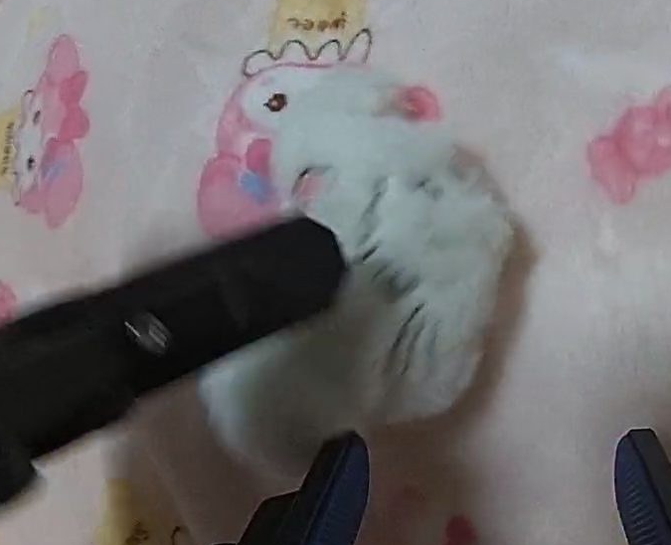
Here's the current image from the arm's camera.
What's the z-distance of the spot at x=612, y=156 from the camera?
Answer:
131 mm
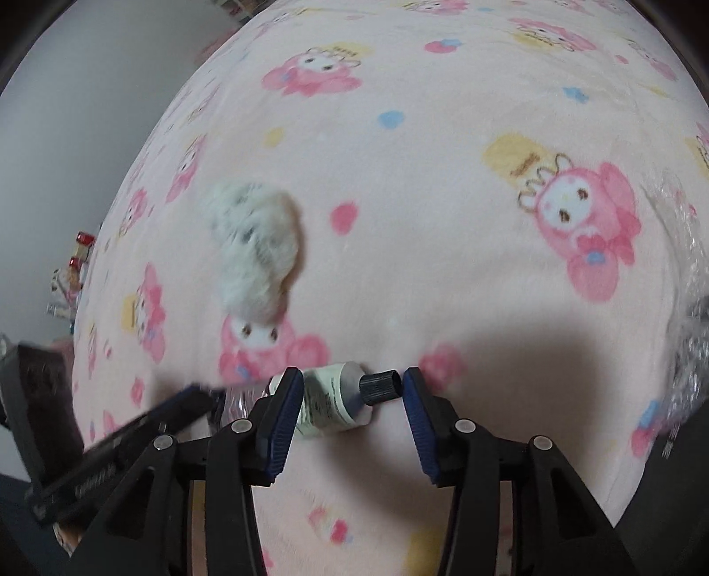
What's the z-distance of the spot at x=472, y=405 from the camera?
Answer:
106 mm
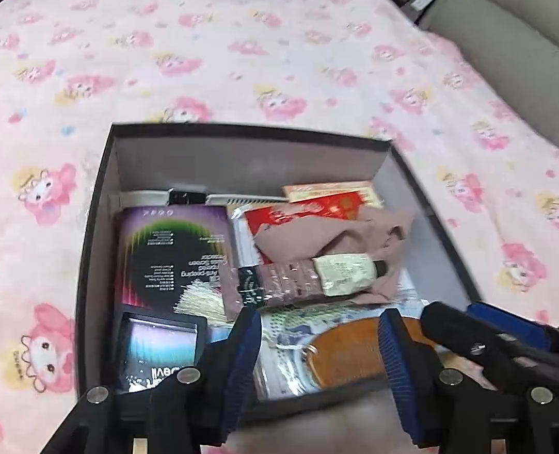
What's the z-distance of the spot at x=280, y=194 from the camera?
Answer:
357 mm
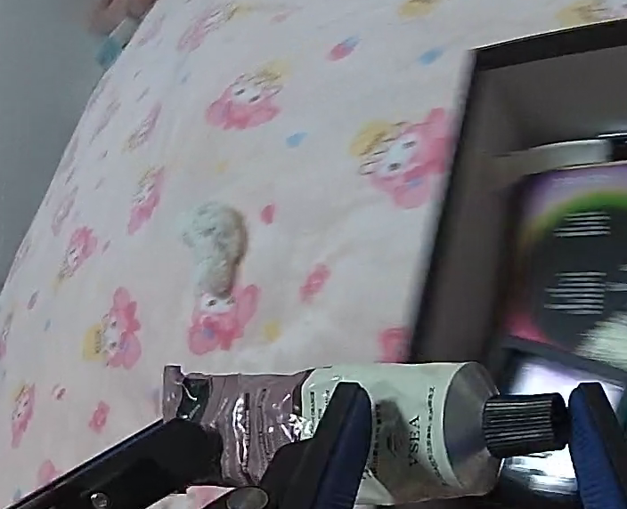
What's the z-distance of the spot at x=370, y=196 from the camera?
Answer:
407 mm
